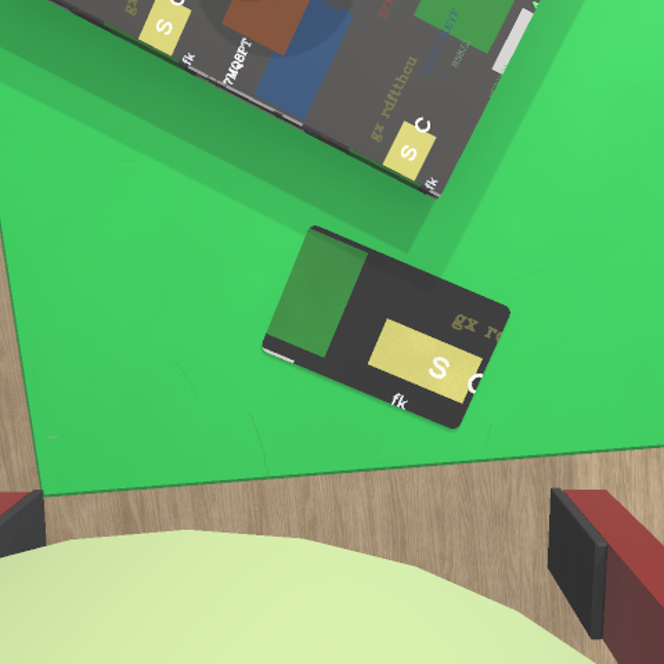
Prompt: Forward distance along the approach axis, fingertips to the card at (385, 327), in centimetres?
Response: 13.4

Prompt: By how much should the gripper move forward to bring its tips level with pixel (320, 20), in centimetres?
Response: 11.9

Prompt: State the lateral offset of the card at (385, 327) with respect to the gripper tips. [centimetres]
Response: right 2.5

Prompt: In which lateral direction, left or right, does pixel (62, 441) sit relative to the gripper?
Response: left

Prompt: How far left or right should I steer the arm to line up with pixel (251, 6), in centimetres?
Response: left 2.4

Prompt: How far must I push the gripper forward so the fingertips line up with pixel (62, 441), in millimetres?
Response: 139

